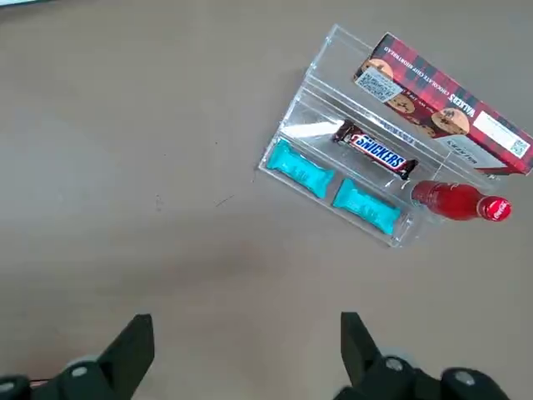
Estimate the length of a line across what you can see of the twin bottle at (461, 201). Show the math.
True span ≈ 5.0 cm
Opposite edges: (460, 220), (463, 183)
Span in pixels = sqrt((463 - 460)^2 + (220 - 183)^2) = 37 px
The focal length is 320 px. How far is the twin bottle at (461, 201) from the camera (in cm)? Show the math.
Distance = focal length * true span / span in pixels = 320 * 5.0 / 37 = 43.2 cm
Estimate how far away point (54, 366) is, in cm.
67.5
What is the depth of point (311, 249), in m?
0.64
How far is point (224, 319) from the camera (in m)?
0.66
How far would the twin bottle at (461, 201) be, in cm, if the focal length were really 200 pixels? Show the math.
Distance = focal length * true span / span in pixels = 200 * 5.0 / 37 = 27.0 cm
